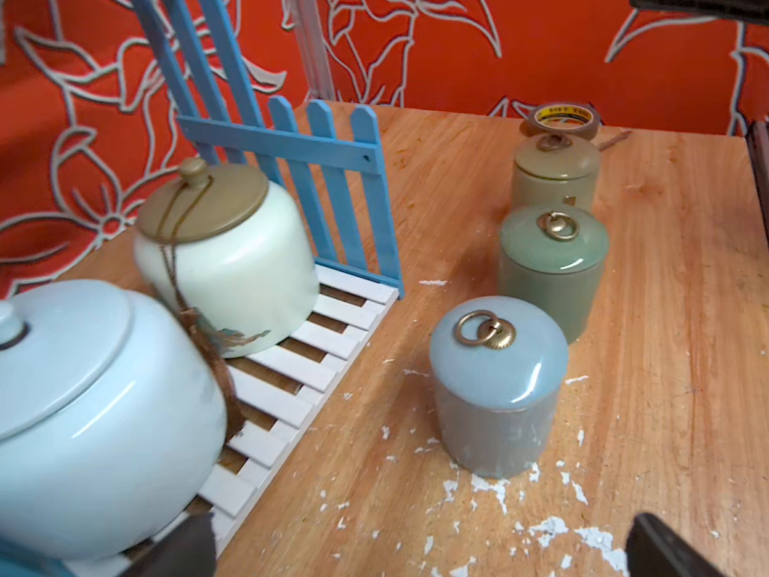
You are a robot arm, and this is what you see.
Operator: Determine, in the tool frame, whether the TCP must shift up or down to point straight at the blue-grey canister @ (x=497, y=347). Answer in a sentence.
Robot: In the gripper frame, the vertical direction toward the blue-grey canister @ (x=497, y=347) is down.
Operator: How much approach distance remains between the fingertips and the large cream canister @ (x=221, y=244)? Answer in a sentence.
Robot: Along where the gripper points, the separation between its tips and the large cream canister @ (x=221, y=244) is 21.4cm.
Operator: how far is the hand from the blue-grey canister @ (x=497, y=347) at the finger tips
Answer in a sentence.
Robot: The blue-grey canister @ (x=497, y=347) lies roughly 14.4cm from the fingertips.
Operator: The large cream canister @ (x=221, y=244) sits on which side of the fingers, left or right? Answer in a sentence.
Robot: The large cream canister @ (x=221, y=244) is positioned to the gripper's left.
